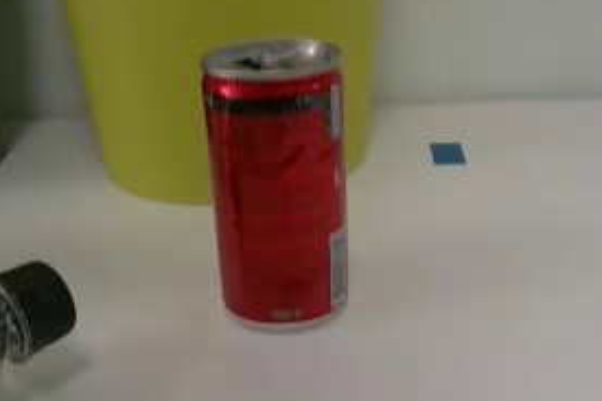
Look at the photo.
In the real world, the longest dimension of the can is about 109 mm.
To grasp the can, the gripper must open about 49 mm.
